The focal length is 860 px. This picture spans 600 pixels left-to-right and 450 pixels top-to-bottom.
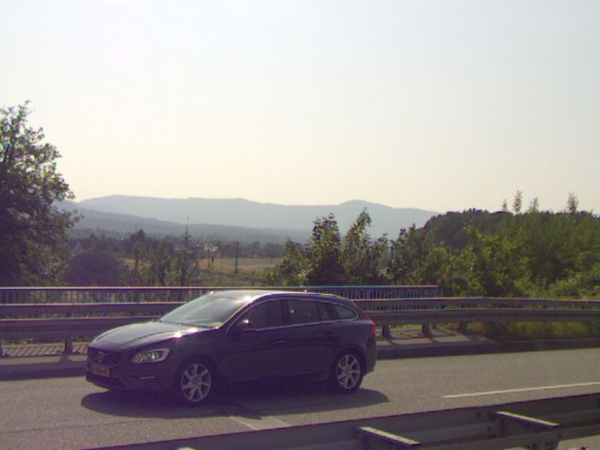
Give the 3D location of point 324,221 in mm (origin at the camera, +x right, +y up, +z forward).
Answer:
(694, 96, 29242)

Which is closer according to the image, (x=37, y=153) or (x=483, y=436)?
(x=483, y=436)

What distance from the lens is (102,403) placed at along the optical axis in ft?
34.1

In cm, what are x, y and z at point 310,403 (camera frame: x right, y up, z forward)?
(10, -219, 1124)

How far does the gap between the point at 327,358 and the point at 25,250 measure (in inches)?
1490

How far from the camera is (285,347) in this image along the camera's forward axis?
1234cm

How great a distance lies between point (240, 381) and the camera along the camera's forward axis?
13.1 metres

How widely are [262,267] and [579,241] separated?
23.5 meters

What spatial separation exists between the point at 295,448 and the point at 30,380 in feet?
26.0

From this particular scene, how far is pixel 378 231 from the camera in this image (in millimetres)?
29690

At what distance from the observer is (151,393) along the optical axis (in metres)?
11.3

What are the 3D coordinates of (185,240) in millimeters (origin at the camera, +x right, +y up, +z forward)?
(-3244, -399, 24310)

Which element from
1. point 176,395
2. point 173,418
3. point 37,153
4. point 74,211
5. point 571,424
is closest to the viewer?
point 571,424

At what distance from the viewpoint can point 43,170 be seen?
46.8m

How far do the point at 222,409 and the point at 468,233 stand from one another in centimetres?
2053

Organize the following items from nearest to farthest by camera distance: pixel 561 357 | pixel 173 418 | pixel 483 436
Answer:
pixel 483 436, pixel 173 418, pixel 561 357

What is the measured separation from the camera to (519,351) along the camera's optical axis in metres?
19.5

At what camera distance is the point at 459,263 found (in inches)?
1192

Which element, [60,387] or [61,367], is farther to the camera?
[61,367]

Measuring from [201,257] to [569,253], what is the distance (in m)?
23.2

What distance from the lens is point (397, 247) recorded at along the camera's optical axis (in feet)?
96.4

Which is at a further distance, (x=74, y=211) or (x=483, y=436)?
(x=74, y=211)

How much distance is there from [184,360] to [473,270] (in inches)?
730
